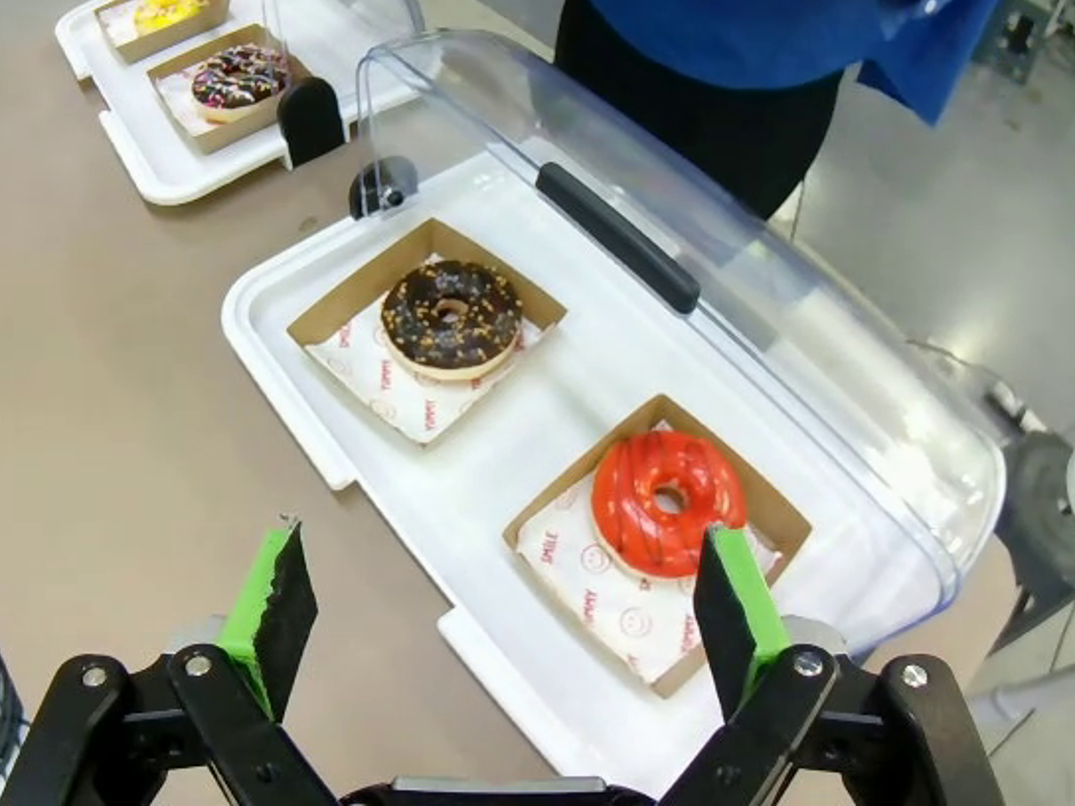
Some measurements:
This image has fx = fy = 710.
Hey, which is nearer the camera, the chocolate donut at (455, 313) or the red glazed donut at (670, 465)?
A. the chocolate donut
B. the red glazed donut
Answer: B.
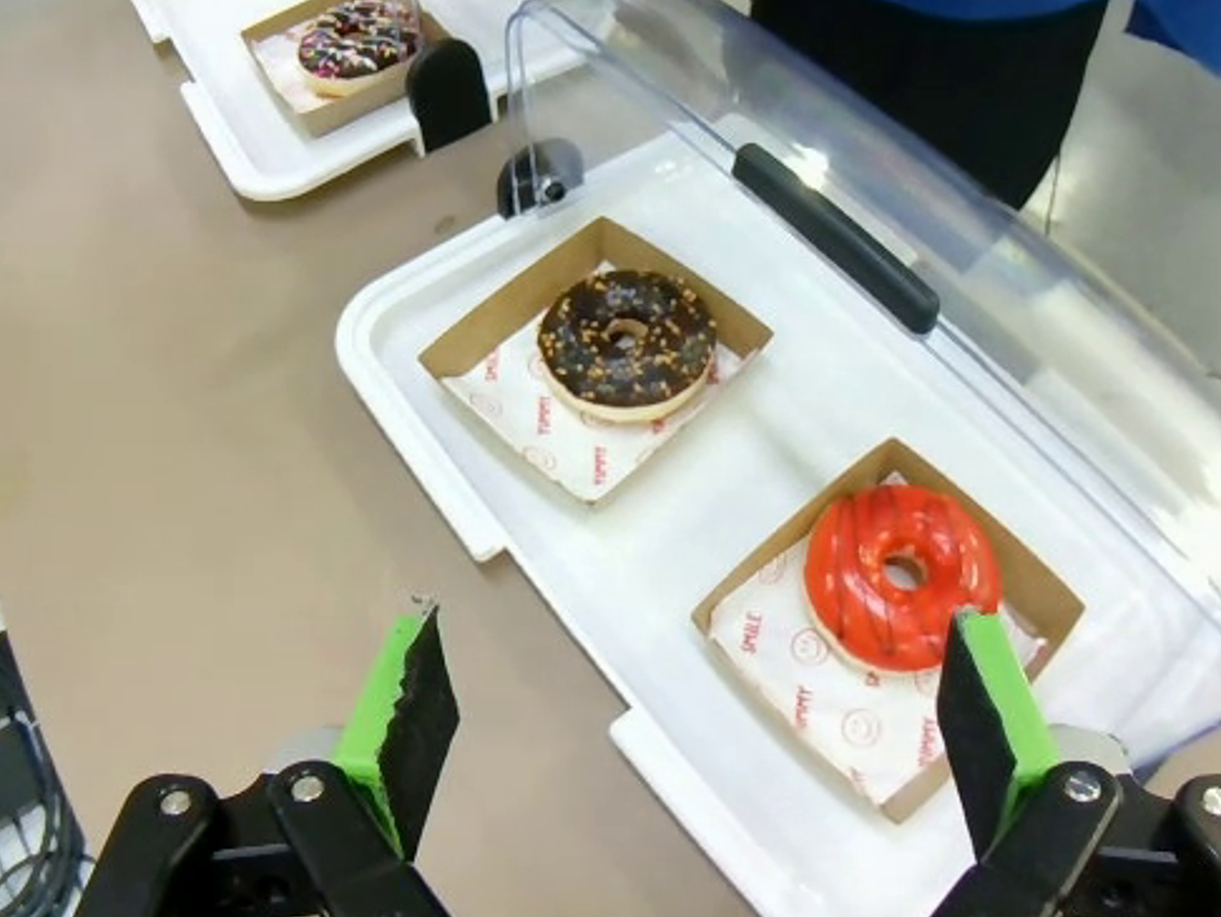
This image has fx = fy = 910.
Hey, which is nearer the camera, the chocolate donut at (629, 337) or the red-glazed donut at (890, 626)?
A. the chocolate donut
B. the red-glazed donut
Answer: B.
